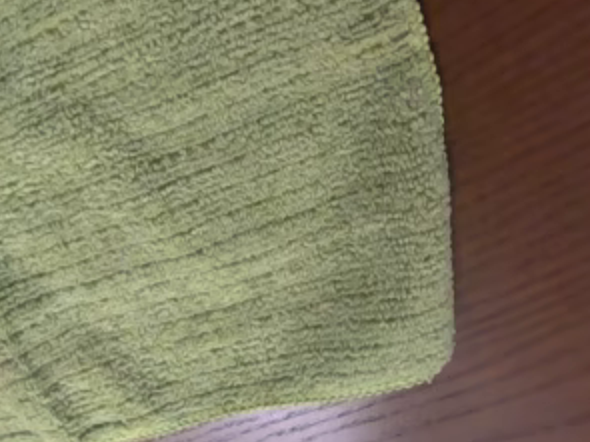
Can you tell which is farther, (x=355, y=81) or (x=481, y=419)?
(x=481, y=419)

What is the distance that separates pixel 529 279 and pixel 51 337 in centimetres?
15.1

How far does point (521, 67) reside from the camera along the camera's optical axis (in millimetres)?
178

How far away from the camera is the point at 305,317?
204 millimetres

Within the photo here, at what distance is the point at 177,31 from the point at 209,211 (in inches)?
2.02

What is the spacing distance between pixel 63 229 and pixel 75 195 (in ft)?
0.04

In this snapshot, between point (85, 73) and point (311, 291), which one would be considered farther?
point (311, 291)

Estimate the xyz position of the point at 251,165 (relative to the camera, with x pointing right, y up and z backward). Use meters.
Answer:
(-0.013, 0.016, -0.187)

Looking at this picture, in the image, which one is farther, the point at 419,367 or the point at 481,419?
the point at 481,419

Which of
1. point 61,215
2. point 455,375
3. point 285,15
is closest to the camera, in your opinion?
point 285,15

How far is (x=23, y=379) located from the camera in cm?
21.6

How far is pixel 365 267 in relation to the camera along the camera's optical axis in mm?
195

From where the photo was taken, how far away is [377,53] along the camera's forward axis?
17.5 centimetres

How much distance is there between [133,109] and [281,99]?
0.04 metres

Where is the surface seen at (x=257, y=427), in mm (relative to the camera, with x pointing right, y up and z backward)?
(-13, -72, -224)

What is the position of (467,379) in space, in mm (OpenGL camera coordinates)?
(54, -50, -215)

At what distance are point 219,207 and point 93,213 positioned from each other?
1.52 inches

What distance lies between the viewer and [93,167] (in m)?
0.18

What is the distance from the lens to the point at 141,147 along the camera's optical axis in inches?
7.27

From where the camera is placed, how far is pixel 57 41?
0.567 ft

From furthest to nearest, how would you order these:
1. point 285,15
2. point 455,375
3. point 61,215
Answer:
point 455,375
point 61,215
point 285,15

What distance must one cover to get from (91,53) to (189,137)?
35 millimetres

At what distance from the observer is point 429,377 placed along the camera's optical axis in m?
0.20
